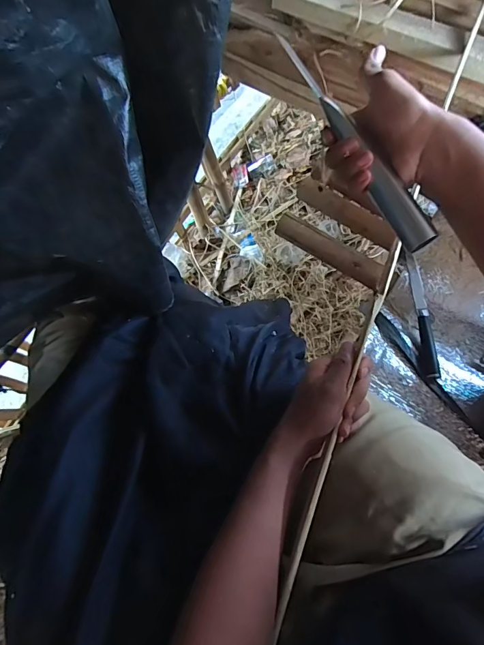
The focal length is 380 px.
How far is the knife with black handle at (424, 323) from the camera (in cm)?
60.7
